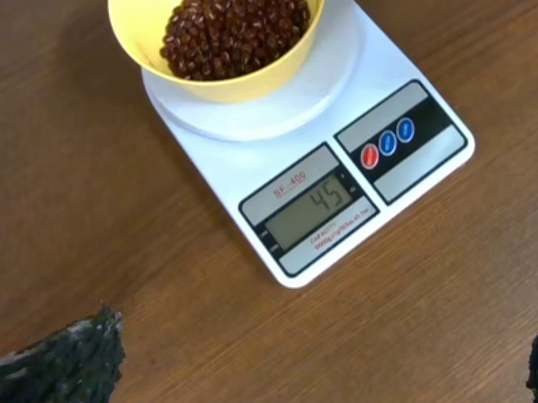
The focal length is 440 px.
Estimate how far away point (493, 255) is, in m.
0.277
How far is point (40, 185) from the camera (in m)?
0.300
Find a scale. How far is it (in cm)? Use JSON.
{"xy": [304, 158], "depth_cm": 27.6}
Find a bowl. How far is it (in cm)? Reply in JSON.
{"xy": [219, 19], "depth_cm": 27.3}
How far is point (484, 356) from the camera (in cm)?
26.0
